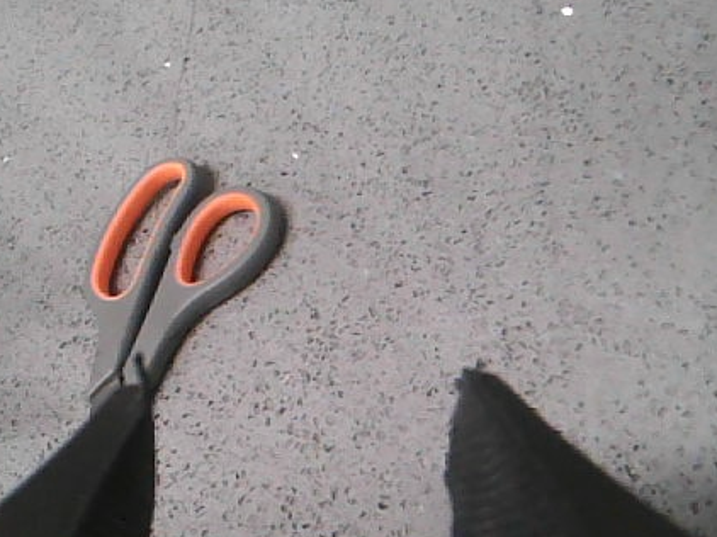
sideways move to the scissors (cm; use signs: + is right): -6.0
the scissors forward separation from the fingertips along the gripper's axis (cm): 18.2
